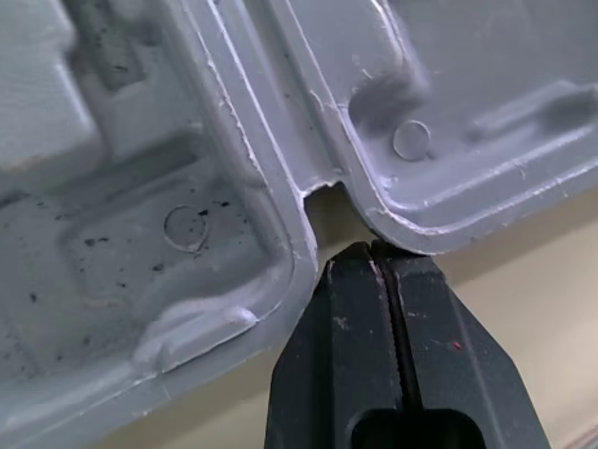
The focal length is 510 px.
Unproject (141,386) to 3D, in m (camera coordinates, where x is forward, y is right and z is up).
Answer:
(0.076, -0.023, -0.024)

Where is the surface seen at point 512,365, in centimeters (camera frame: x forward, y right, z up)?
(6.5, 2.8, -1.9)

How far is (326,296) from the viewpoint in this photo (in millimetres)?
82

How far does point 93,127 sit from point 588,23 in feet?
0.348

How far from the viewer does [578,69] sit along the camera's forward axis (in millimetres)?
109

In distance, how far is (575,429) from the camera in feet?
0.352

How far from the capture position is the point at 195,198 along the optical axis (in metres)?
0.095

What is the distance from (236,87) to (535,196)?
0.181 ft

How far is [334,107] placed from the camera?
79mm

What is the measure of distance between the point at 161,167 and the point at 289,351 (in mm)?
43

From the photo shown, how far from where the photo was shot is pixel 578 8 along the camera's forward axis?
110mm

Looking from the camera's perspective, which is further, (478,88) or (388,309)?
(478,88)

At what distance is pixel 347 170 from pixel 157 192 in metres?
0.037

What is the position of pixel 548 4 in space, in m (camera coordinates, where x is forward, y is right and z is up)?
(0.109, 0.056, 0.049)

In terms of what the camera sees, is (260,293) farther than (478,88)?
No

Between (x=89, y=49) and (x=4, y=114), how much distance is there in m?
0.018

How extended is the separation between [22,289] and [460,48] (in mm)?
98

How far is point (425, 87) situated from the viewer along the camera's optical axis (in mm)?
103

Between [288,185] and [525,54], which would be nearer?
[288,185]

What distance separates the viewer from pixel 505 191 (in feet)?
0.291

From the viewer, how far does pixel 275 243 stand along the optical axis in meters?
0.078
